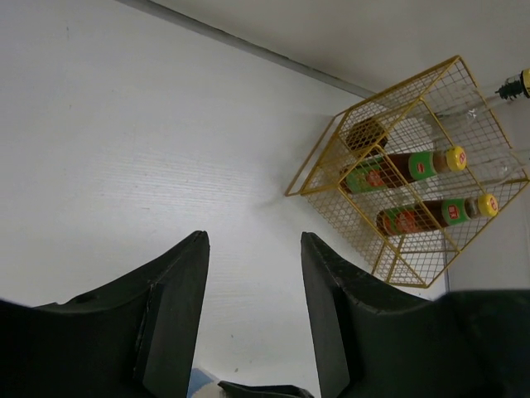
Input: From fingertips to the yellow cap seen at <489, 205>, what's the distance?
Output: The Euclidean distance from the gripper fingertips to the yellow cap seen at <489, 205> is 43.3 centimeters.
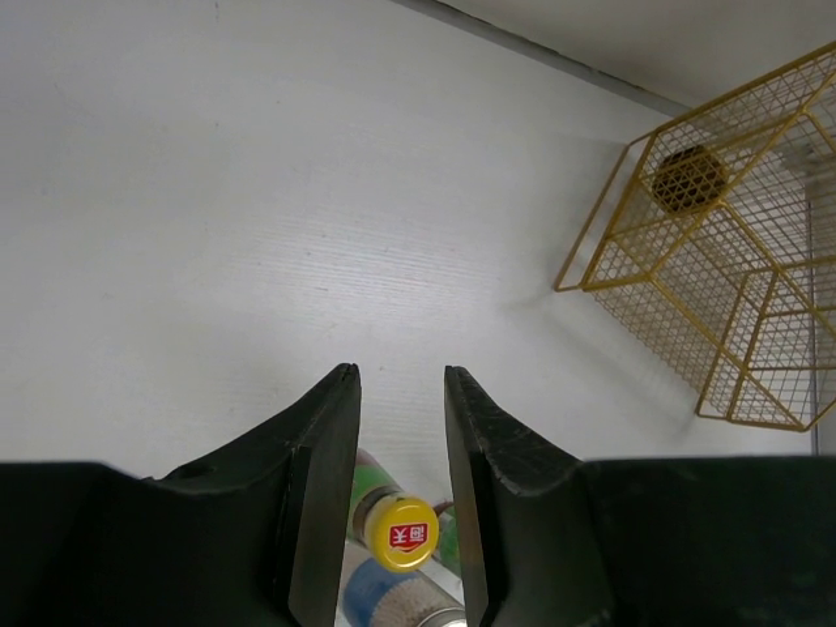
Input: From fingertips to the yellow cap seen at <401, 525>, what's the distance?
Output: The Euclidean distance from the gripper fingertips to the yellow cap seen at <401, 525> is 10.6 centimeters.
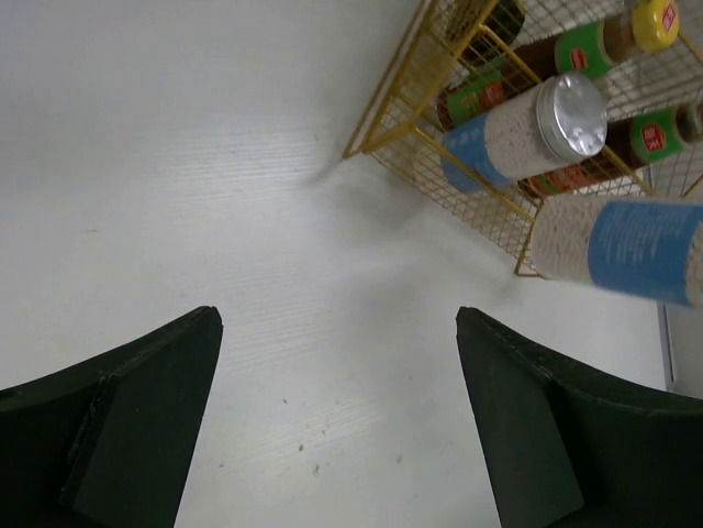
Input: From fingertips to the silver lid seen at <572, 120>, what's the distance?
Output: The Euclidean distance from the gripper fingertips to the silver lid seen at <572, 120> is 22.0 centimeters.
